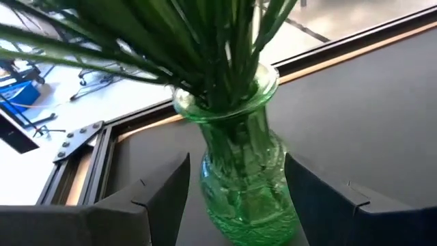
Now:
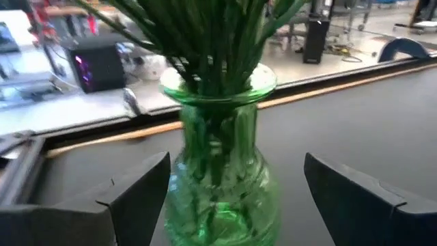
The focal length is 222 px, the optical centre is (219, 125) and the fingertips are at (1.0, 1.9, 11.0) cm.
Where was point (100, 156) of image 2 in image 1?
[154, 138]
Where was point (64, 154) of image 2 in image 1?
[128, 138]
